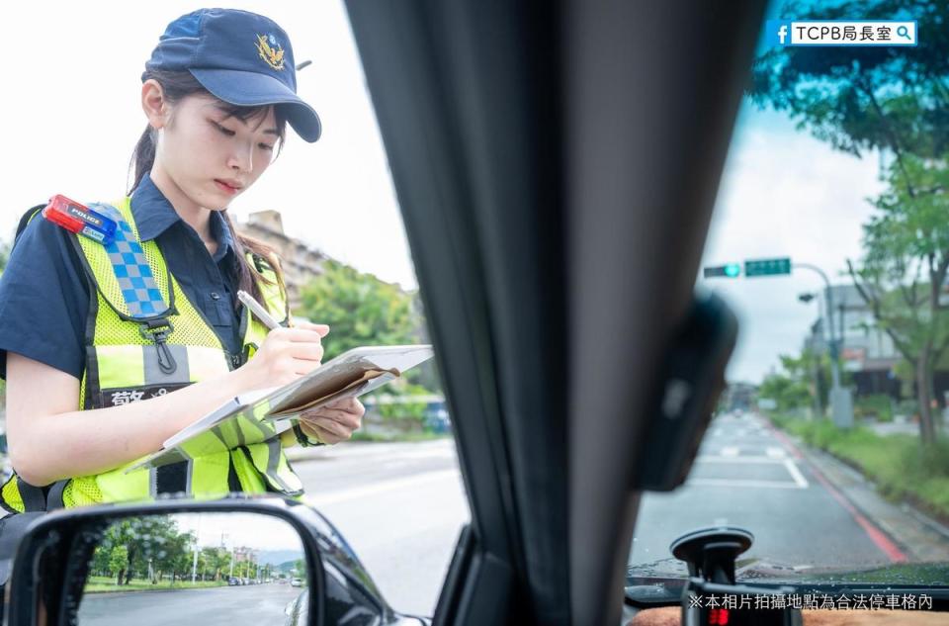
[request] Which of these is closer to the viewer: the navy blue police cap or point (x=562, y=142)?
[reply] point (x=562, y=142)
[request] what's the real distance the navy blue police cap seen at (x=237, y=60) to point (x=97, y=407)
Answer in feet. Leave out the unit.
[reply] 1.4
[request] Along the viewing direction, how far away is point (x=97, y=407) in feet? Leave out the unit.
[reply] 4.5
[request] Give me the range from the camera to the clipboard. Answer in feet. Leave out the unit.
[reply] 4.4
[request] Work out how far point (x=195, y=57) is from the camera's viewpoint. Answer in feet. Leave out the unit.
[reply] 4.7
